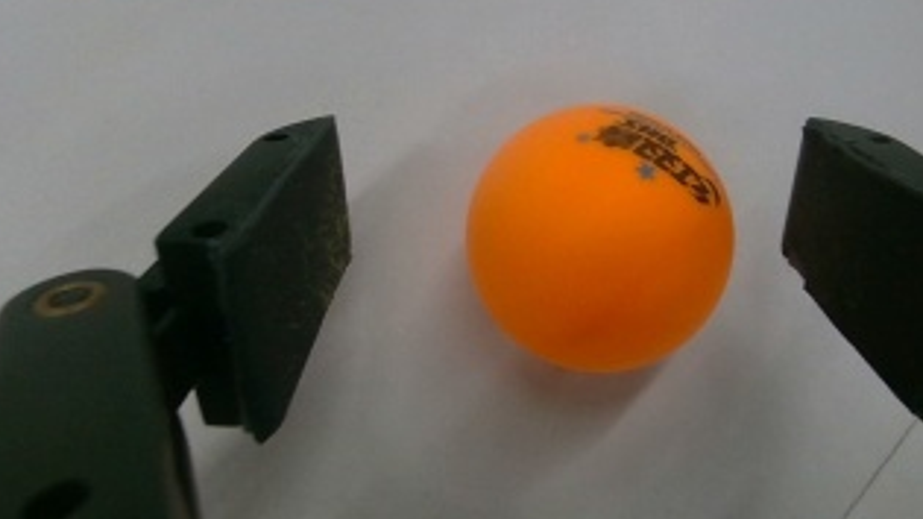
> Across, is the orange ping-pong ball bigger than 2 inches? Reply YES or NO.
NO
